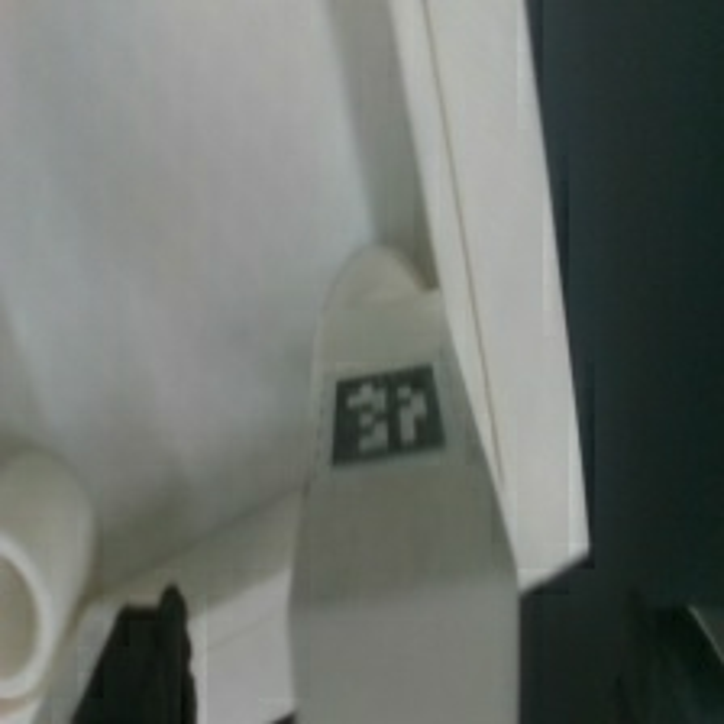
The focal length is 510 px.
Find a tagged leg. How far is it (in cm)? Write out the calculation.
Position in the image: (392, 454)
Edges: (308, 486), (492, 486)
Apparent size = 492 - 308 = 184 px
Actual size ≈ 2.9 cm
Distance = focal length * actual size / apparent size = 510 * 2.9 / 184 = 8.0 cm
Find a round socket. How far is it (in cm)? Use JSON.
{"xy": [27, 599], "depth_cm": 15.4}
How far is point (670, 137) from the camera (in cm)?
14.7
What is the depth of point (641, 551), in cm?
17.7
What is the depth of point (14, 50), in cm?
13.7
